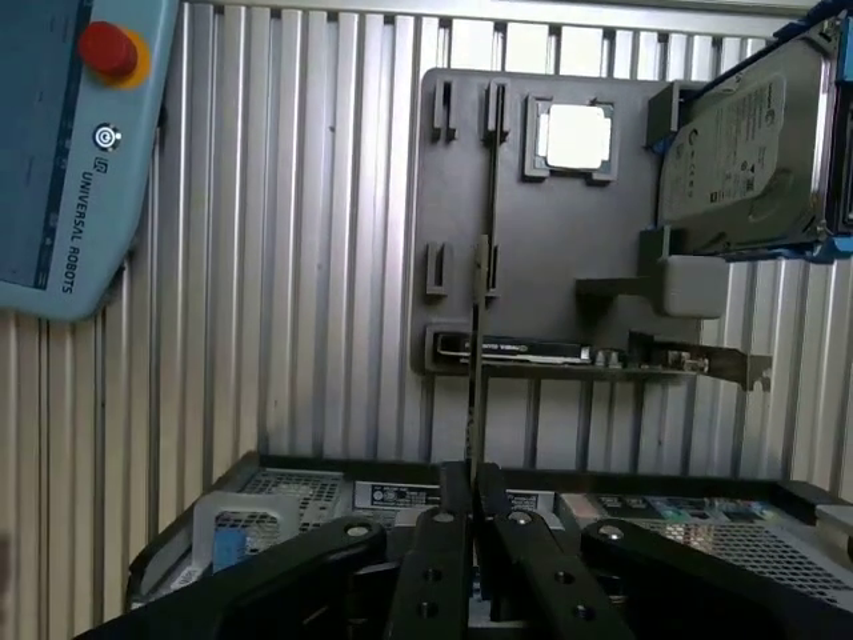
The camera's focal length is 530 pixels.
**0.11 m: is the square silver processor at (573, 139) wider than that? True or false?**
false

